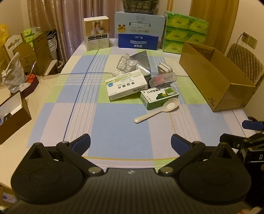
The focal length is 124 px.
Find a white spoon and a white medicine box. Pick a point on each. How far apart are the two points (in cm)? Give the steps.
White spoon: pixel (171, 105), depth ~ 36.9 cm
White medicine box: pixel (126, 87), depth ~ 36.1 cm
Difference in the image plane ~ 14.6 cm
Depth difference = 36.9 - 36.1 = 0.8 cm
Distance = sqrt(difference in the image plane**2 + depth difference**2) = sqrt(14.6**2 + 0.8**2) = 14.6 cm
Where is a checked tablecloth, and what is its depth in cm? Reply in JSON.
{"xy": [115, 128], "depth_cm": 31.4}
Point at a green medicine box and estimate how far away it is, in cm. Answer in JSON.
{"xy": [159, 97], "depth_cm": 35.2}
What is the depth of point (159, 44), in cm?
71.0
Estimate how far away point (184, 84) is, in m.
0.459
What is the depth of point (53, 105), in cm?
35.1
